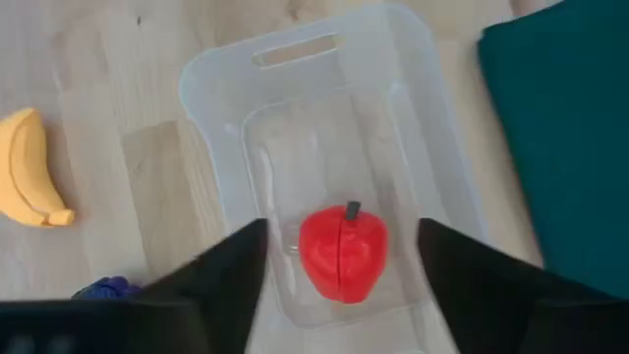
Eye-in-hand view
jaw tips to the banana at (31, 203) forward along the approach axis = 11.3 cm
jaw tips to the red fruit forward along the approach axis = 6.9 cm
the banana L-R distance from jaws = left 21.8 cm
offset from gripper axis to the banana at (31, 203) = left 21.8 cm, then down 3.9 cm
